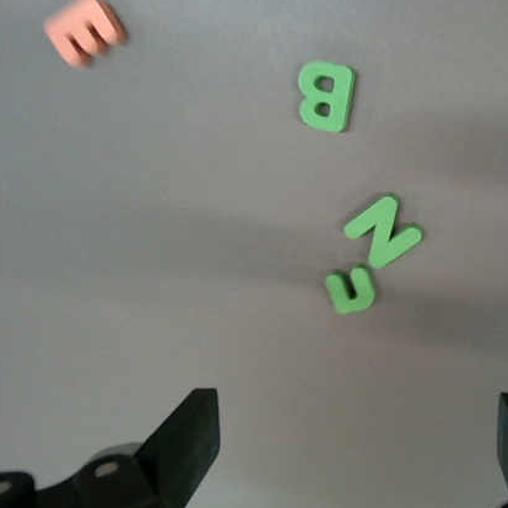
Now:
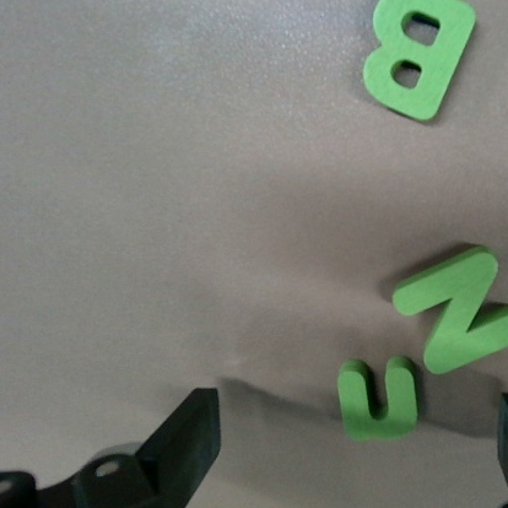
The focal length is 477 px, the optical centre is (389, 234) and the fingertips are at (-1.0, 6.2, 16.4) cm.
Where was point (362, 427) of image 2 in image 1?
[345, 305]
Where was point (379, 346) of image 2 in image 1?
[346, 259]
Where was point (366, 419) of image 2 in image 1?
[347, 301]
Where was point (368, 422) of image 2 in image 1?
[349, 302]
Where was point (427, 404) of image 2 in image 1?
[380, 286]
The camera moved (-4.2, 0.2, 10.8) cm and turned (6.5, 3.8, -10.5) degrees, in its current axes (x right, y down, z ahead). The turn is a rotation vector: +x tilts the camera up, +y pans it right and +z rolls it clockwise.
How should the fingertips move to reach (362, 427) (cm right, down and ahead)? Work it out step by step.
In image 1: (345, 305)
Lens distortion: small
With the camera's turn undone = (345, 305) rotated by (-6.5, -3.8, 10.5) degrees = (294, 350)
Disparity in y = 350 − 427 = -77 px
Pixels from centre = 350 − 234 = 116 px
Depth = (focal length × move down − pixels from centre × move ahead) ÷ disparity = (477 × 0.2 − 116 × 10.8) ÷ (-77) = (95.4 − 1252.8) ÷ (-77) = -1157.4 ÷ (-77) = 15.0 cm
Right of the camera = (x − centre x) × depth ÷ focal length = (362 − 389) × 15.0 ÷ 477 = -0.8 cm
Down from the camera = (y − centre y) × depth ÷ focal length = (427 − 234) × 15.0 ÷ 477 = 6.1 cm
Offset = (right, down, depth) − fingertips = (-0.8, 6.1, 15.0) − (-1.0, 6.2, 16.4) = (0.2, -0.1, -1.4) cm
Between the fingers? yes
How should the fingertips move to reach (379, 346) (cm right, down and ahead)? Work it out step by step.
In image 1: (346, 259)
Lens distortion: small
With the camera's turn undone = (346, 259) rotated by (-6.5, -3.8, 10.5) degrees = (304, 303)
Disparity in x = 304 − 379 = -75 px
Pixels from centre = 304 − 389 = -85 px
Depth = (focal length × move right − pixels from centre × move ahead) ÷ disparity = (477 × (-4.2) − (-85) × 10.8) ÷ (-75) = (-2003.4 − (-918)) ÷ (-75) = -1085.4 ÷ (-75) = 14.5 cm
Right of the camera = (x − centre x) × depth ÷ focal length = (379 − 389) × 14.5 ÷ 477 = -0.3 cm
Down from the camera = (y − centre y) × depth ÷ focal length = (346 − 234) × 14.5 ÷ 477 = 3.4 cm
Offset = (right, down, depth) − fingertips = (-0.3, 3.4, 14.5) − (-1.0, 6.2, 16.4) = (0.7, -2.8, -1.9) cm
Between the fingers? no
